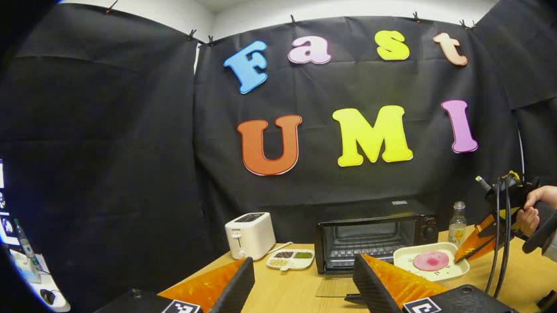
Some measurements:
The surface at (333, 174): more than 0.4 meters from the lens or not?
Yes
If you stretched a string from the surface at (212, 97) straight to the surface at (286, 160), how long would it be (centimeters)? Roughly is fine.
Roughly 53 centimeters in a straight line.
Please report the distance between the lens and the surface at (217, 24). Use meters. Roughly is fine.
The camera is 1.32 meters from the surface at (217, 24).
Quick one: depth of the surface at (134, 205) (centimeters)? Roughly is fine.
67 centimeters, roughly.
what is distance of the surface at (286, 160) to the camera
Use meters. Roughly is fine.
About 0.90 meters from the camera.
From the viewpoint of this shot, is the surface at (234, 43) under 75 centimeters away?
No
